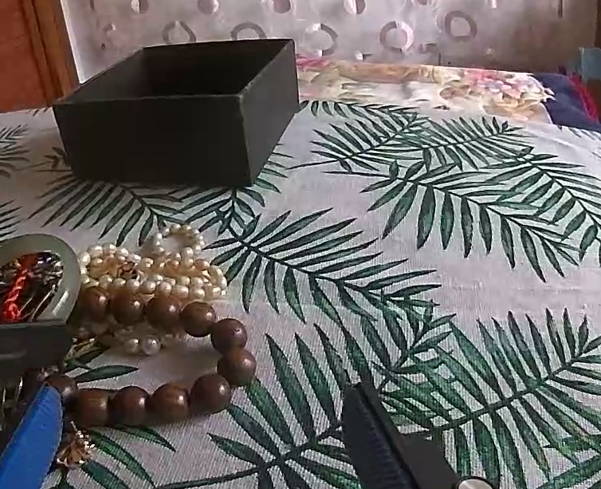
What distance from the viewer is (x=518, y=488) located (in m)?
0.131

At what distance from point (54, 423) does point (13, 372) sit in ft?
0.170

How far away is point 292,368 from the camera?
176 millimetres

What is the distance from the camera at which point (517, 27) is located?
184.8cm

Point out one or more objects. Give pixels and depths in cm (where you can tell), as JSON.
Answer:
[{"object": "pearl strand", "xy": [156, 263]}, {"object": "open black box", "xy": [180, 127], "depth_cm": 26.1}, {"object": "palm-leaf tablecloth", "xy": [482, 328], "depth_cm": 18.7}, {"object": "brown wooden bead bracelet", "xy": [195, 367]}]

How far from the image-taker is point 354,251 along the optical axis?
9.04 inches

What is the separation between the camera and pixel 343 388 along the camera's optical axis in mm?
167

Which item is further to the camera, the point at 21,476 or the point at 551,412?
the point at 551,412

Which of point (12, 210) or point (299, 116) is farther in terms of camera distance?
point (299, 116)

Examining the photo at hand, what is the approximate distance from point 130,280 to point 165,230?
65mm

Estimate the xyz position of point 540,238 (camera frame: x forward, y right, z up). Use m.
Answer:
(0.233, 0.125, 0.004)

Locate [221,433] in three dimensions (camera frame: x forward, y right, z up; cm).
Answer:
(15.3, -2.4, -6.3)

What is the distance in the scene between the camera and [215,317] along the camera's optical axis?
181 millimetres

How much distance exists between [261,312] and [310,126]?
0.616 feet

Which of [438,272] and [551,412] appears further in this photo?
[438,272]

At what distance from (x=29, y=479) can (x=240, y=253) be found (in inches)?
6.33

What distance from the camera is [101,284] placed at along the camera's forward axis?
18.7cm

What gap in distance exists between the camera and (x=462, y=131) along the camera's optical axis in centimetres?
33.6
